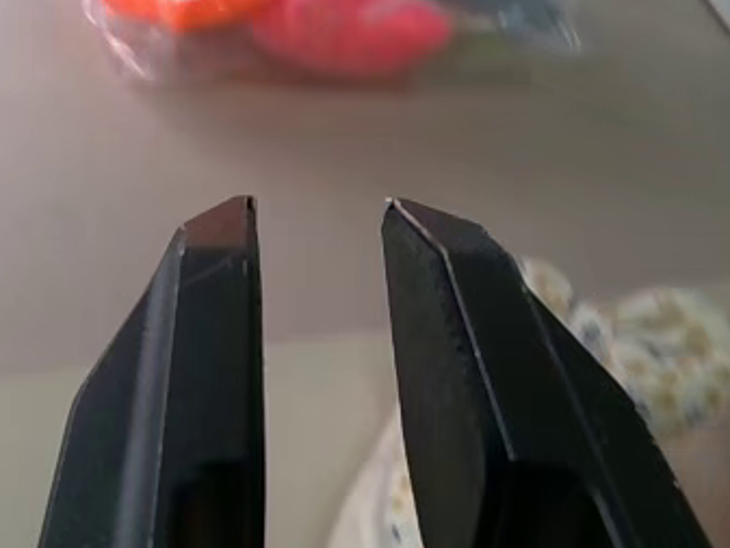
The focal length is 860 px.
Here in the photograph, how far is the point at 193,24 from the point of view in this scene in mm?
353

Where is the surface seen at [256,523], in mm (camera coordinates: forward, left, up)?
(66, 8, -19)

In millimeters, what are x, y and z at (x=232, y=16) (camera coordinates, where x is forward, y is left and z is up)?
(353, 56, 110)

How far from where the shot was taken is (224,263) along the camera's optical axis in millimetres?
77

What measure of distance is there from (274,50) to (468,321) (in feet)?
1.030

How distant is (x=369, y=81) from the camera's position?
41.7 cm

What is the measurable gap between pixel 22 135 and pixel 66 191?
36 millimetres

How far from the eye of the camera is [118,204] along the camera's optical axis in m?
0.310

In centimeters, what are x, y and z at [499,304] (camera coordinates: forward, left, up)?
(7.7, -1.1, -0.2)

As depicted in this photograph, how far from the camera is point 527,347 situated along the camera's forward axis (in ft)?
0.240

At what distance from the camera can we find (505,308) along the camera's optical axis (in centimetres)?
7.6

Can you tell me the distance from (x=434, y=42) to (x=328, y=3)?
0.178 ft

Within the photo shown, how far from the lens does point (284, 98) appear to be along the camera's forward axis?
385 millimetres

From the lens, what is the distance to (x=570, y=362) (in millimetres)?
73

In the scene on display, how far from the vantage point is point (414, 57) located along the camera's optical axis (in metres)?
0.376
